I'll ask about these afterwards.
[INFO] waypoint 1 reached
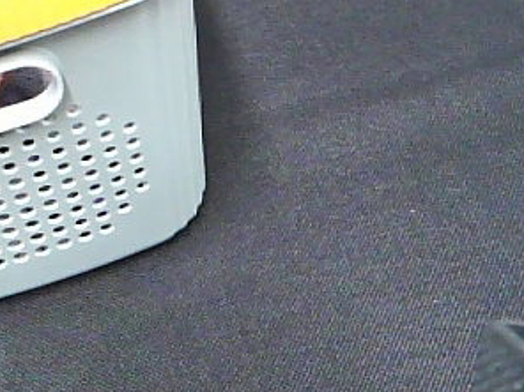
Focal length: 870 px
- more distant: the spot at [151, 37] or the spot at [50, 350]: The spot at [50, 350]
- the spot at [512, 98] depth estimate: 49.4cm
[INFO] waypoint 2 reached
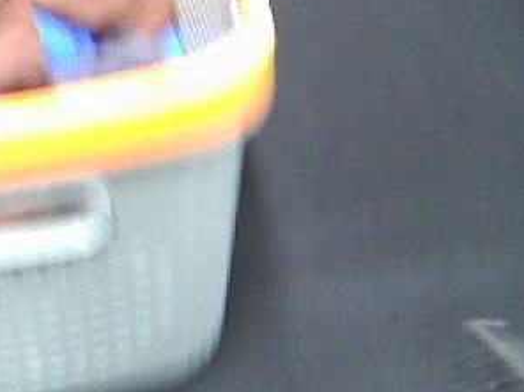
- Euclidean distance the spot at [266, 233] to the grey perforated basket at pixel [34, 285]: 19.0cm
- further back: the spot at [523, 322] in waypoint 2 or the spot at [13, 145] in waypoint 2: The spot at [523, 322] in waypoint 2
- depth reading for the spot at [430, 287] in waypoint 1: 42.3cm
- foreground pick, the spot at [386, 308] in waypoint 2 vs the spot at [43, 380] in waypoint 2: The spot at [43, 380] in waypoint 2
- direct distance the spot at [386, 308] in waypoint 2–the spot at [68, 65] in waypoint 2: 24.0cm
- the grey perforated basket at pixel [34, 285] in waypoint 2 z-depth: 36.1cm
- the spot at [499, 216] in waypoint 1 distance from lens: 44.6cm
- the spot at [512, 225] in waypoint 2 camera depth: 54.0cm
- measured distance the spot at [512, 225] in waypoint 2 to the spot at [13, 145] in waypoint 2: 34.3cm
